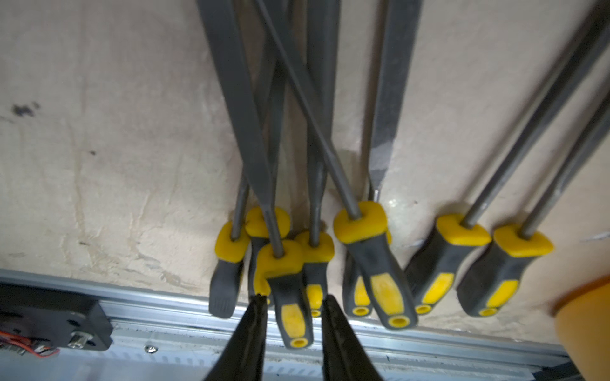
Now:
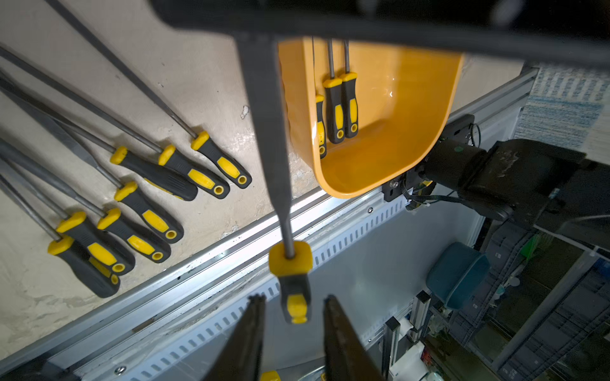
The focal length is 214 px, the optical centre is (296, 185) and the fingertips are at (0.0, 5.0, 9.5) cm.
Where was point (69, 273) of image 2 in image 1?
[197, 256]
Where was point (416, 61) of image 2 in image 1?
out of view
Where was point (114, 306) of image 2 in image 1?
[199, 303]
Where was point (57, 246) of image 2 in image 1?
[228, 248]
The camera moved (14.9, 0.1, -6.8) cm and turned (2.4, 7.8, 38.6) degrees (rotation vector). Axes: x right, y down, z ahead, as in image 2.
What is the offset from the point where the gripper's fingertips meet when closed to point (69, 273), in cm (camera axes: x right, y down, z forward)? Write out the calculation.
In image 1: (197, 256)
Lens distortion: small
Corrected for the turn = (197, 256) rotated by (-2.4, -7.8, -38.6) degrees = (235, 330)
Shift in x = 235 − 69 = 166 px
Pixels from centre = 235 − 296 = -61 px
Depth = (focal length × move right − pixels from centre × move ahead) ÷ shift = (214 × 14.9 − (-61) × (-6.8)) ÷ 166 = (3188.6 − 414.8) ÷ 166 = 2773.8 ÷ 166 = 16.7 cm
Right of the camera ≈ -17.8 cm
Down from the camera ≈ 6.5 cm
From the fingertips = (right, down, depth) − fingertips = (-17.8, 6.5, 16.7) − (0.0, 5.0, 9.5) = (-17.8, 1.5, 7.2) cm
Between the fingers? no
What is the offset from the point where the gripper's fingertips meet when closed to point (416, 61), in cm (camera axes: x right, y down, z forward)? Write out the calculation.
In image 1: out of view, so can't triangulate
Depth ≈ 21.0 cm
Right of the camera ≈ 11.9 cm
Down from the camera ≈ -11.5 cm
From the fingertips = (right, down, depth) − fingertips = (11.9, -11.5, 21.0) − (0.0, 5.0, 9.5) = (11.9, -16.5, 11.5) cm
Between the fingers? no
